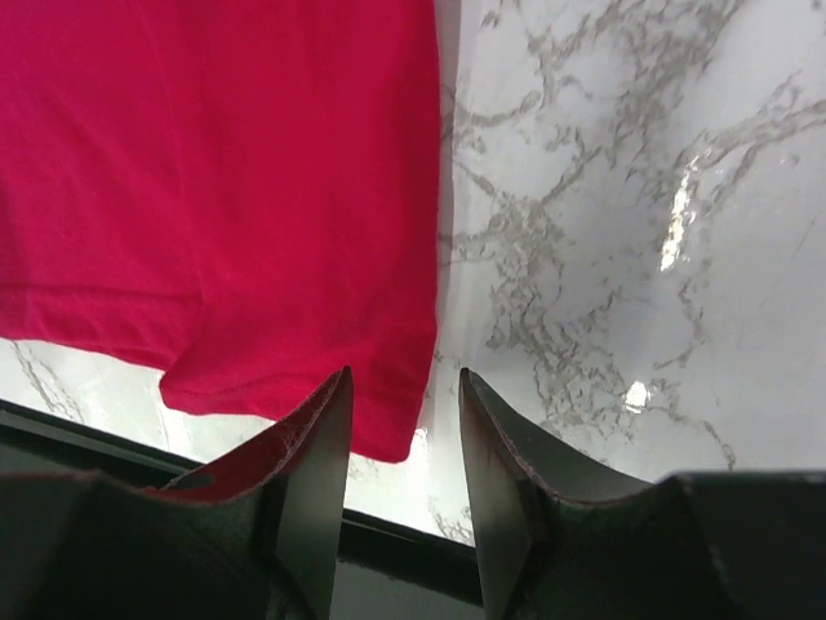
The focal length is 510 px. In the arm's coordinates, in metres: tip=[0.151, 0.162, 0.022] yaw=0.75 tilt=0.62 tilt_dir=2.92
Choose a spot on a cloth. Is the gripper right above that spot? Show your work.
Cloth: pixel (220, 167)
Going straight down, the gripper lands at: (416, 367)
Gap right in the picture ≈ -0.064 m
Gap up in the picture ≈ 0.059 m
Picture right, in the arm's axes = (cos(yaw), sin(yaw)) = (cos(0.75), sin(0.75)) = (0.732, 0.682)
Picture up, in the arm's axes = (-sin(yaw), cos(yaw)) = (-0.682, 0.732)
Move = gap right · picture right + gap up · picture up = -0.064 · (0.732, 0.682) + 0.059 · (-0.682, 0.732) = (-0.087, 0.000) m
Goal = tip + move = (0.151, 0.162) + (-0.087, 0.000) = (0.064, 0.162) m
Length of the move = √((-0.087)² + 0.000²) = 0.087 m
Lined up (within 0.02 m)? 0.087 ≥ 0.02, so no
